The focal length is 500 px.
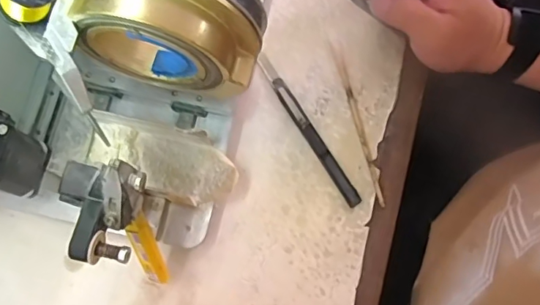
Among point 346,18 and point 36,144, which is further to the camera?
point 346,18

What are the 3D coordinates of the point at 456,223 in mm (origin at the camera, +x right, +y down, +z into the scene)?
(164, 62, 439)

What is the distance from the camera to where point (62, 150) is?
38.0 centimetres

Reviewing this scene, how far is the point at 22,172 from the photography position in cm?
33.9

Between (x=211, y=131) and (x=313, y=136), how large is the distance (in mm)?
87

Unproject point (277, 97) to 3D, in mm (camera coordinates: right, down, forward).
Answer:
(7, -48, 435)

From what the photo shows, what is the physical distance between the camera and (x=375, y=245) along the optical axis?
408 mm

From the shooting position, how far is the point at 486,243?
1.228ft

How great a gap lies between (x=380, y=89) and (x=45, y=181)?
0.285 metres

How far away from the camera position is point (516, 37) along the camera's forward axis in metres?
0.406

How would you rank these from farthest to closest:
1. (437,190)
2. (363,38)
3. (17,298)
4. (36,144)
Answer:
(437,190) > (363,38) > (17,298) > (36,144)

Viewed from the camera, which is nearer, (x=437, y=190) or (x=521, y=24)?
(x=521, y=24)

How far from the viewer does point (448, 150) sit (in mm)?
558

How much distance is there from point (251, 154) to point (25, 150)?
0.175 m

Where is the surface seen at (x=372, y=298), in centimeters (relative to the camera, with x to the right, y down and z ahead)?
(8.2, 11.7, 40.0)

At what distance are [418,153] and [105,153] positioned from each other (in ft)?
1.111

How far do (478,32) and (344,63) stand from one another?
11.3 cm

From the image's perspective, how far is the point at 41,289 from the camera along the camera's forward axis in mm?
399

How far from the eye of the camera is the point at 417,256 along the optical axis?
516 millimetres

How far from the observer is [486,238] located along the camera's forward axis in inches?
14.97

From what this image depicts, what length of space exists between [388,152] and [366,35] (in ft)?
0.352

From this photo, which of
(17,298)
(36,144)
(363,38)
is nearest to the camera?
(36,144)

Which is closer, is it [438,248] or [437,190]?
[438,248]
